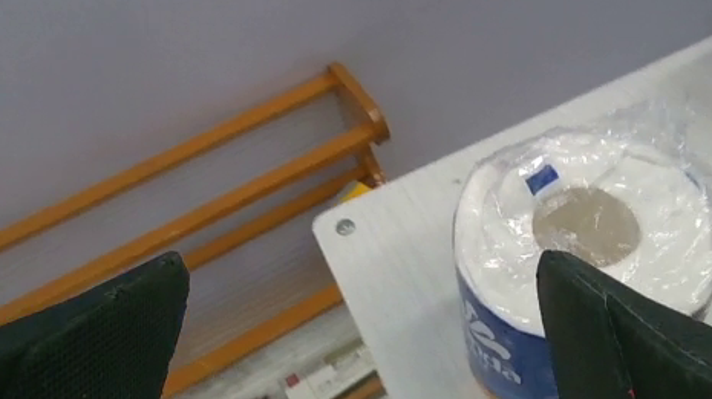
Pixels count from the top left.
Looking at the blue roll @ [509, 260], you'd find the gripper off to the left in this shot.
toward the blue roll @ [509, 260], the camera-relative depth direction for the orange rack @ [204, 213]: closer
Horizontal move in the image needed to bring the blue roll @ [509, 260] to the orange rack @ [204, 213]: left.
